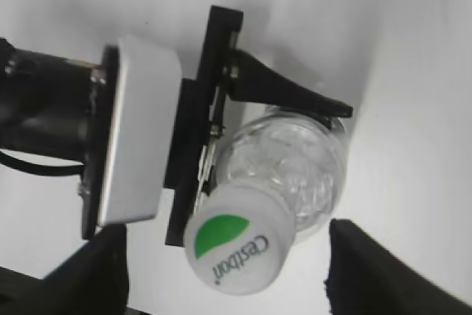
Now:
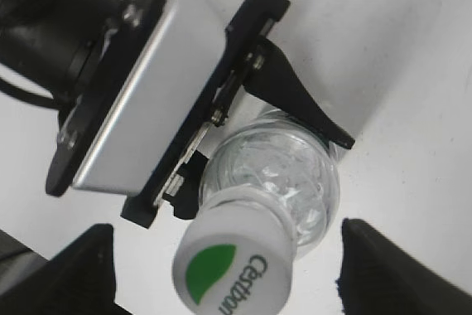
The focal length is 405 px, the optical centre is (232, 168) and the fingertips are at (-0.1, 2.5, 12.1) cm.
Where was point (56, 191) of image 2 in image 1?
[88, 235]
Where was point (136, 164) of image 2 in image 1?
[146, 190]
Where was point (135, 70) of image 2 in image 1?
[114, 117]
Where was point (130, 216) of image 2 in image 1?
[172, 242]
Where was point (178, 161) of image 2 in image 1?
[199, 180]
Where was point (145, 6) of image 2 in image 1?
[105, 65]
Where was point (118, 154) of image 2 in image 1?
[127, 187]
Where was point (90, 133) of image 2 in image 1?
[99, 178]
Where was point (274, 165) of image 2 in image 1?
[270, 154]
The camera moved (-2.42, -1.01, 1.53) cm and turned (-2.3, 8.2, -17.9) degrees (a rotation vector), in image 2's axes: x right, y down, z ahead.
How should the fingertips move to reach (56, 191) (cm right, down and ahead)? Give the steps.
Same point in image 1: (88, 235)
Lens distortion: small
Corrected for the turn = (88, 235) rotated by (2.3, -8.2, 17.9) degrees = (8, 163)
Disparity in x = 8 − 56 = -48 px
Pixels from centre = 8 − 232 = -224 px
Depth = (focal length × move right − pixels from centre × move ahead) / disparity = (405 × (-2.42) − (-224) × 1.53) / (-48) = (-980.1 − (-342.72)) / (-48) = -637.38 / (-48) = 13.3 cm
Right of the camera = (x − centre x) × depth / focal length = (56 − 232) × 13.3 / 405 = -5.8 cm
Down from the camera = (y − centre y) × depth / focal length = (191 − 168) × 13.3 / 405 = 0.8 cm
From the fingertips = (right, down, depth) − fingertips = (-5.8, 0.8, 13.3) − (-0.1, 2.5, 12.1) = (-5.7, -1.7, 1.2) cm
Between the fingers? no
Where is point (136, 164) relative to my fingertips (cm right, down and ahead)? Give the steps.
Same point in image 1: (146, 190)
Lens distortion: small
Corrected for the turn = (146, 190) rotated by (2.3, -8.2, 17.9) degrees = (84, 137)
Disparity in x = 84 − 136 = -52 px
Pixels from centre = 84 − 232 = -148 px
Depth = (focal length × move right − pixels from centre × move ahead) / disparity = (405 × (-2.42) − (-148) × 1.53) / (-52) = (-980.1 − (-226.44)) / (-52) = -753.66 / (-52) = 14.5 cm
Right of the camera = (x − centre x) × depth / focal length = (136 − 232) × 14.5 / 405 = -3.4 cm
Down from the camera = (y − centre y) × depth / focal length = (164 − 168) × 14.5 / 405 = -0.1 cm
From the fingertips = (right, down, depth) − fingertips = (-3.4, -0.1, 14.5) − (-0.1, 2.5, 12.1) = (-3.3, -2.6, 2.4) cm
Between the fingers? no
